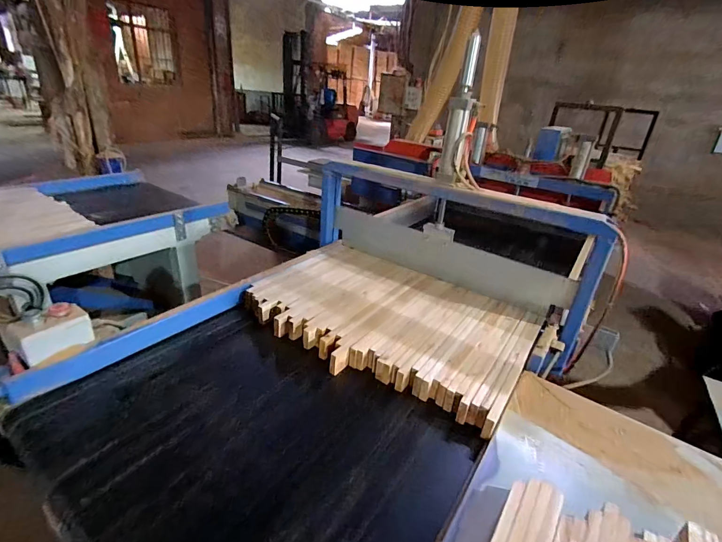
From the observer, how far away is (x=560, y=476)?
0.69m

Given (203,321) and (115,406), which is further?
(203,321)

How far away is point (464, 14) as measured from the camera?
77.92 inches

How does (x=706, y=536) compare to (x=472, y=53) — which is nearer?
(x=706, y=536)

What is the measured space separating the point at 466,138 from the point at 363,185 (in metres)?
1.60

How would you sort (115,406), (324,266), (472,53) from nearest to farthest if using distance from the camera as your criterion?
(115,406) → (472,53) → (324,266)

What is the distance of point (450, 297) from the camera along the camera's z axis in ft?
3.96

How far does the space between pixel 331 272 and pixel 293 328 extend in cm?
31.4

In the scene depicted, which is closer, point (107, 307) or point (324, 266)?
point (324, 266)

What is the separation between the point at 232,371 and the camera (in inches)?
36.62

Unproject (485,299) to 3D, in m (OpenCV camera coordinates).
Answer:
(0.401, 0.091, 1.206)

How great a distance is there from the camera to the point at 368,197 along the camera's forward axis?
2.64m

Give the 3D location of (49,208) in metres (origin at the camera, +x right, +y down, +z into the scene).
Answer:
(-1.320, -0.264, 1.590)

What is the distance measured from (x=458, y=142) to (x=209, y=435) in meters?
0.99

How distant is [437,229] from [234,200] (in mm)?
1979

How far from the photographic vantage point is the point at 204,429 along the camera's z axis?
765mm

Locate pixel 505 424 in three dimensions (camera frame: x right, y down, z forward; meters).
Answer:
(0.315, 0.334, 0.817)

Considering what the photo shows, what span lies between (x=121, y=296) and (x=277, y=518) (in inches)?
75.25

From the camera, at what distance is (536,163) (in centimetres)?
192.5

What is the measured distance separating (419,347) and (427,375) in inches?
3.97

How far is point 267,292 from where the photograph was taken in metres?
1.14

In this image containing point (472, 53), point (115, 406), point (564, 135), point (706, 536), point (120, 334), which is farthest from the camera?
point (564, 135)

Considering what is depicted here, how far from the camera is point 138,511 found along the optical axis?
2.036 feet
